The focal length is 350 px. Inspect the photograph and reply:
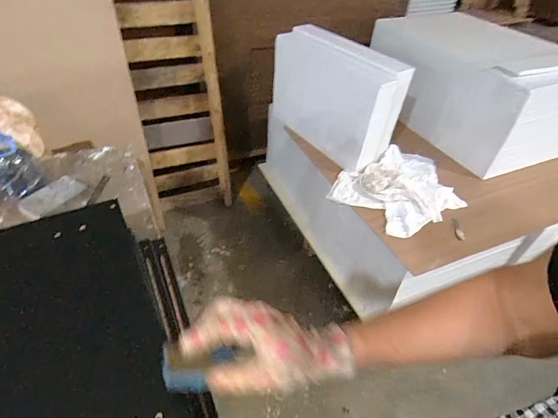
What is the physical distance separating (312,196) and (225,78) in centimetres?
73.3

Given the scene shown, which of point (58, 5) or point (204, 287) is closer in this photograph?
point (58, 5)

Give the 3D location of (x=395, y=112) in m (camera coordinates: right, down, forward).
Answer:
(0.479, -0.398, 1.460)

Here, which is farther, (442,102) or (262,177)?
(262,177)

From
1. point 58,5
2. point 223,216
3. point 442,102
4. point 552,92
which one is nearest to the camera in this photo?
point 58,5

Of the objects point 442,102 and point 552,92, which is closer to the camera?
point 552,92

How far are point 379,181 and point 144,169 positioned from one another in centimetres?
113.8

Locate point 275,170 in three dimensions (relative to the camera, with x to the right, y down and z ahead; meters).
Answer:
(-0.020, -0.186, 1.716)

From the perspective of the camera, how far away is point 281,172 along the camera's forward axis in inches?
67.24

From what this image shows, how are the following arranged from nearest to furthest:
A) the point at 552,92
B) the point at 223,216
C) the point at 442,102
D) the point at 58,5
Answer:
the point at 58,5 → the point at 552,92 → the point at 442,102 → the point at 223,216

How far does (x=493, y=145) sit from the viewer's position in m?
1.675

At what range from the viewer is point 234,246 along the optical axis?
1.781 metres

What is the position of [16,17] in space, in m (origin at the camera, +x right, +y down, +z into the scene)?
(-0.971, -0.706, 1.269)

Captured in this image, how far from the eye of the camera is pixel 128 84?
5.009 feet

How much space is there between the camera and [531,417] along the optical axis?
242 mm

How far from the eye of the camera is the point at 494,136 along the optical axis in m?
1.668

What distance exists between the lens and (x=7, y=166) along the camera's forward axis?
0.618 m

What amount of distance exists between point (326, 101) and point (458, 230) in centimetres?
70.2

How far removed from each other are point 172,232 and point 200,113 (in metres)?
0.648

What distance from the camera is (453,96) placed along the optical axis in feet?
5.377

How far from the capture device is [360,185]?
4.455ft

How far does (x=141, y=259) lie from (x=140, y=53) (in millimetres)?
1386

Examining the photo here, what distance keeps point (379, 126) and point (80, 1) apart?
1.235m
